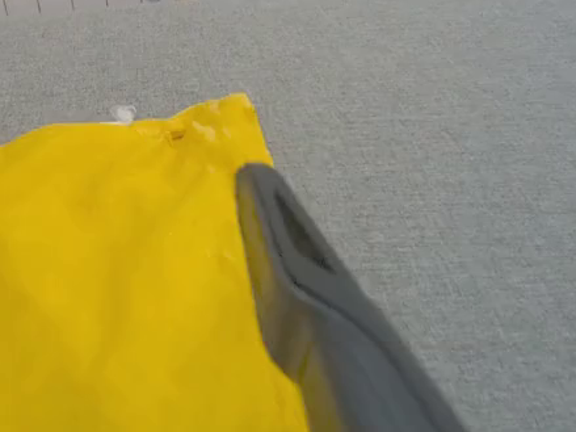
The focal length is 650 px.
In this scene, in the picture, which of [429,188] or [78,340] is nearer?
[78,340]

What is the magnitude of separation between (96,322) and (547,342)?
132 mm

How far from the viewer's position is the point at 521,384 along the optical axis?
0.214 metres

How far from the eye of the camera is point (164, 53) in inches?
12.83

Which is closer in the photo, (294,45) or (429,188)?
(429,188)

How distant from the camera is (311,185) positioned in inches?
10.21

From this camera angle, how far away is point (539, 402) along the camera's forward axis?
0.211m

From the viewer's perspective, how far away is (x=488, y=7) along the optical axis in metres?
0.381

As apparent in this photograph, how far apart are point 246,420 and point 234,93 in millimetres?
157

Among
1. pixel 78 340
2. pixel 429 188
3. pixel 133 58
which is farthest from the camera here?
pixel 133 58

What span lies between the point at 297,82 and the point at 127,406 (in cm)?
17.7

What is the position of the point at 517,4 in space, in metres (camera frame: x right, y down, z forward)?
(0.120, -0.114, 0.384)

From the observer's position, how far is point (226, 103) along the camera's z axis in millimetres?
272

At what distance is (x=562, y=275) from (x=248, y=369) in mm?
109

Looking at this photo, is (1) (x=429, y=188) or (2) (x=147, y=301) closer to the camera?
(2) (x=147, y=301)

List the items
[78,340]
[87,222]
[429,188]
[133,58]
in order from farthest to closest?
[133,58] → [429,188] → [87,222] → [78,340]

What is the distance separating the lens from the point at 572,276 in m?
0.244

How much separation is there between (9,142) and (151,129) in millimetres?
60

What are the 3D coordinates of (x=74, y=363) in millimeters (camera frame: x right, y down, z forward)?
(-61, 44, 189)

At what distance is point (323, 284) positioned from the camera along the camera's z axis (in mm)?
89

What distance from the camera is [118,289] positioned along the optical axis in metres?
0.208

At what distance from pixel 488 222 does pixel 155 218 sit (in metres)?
0.114

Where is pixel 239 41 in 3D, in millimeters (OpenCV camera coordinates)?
(-23, -90, 340)
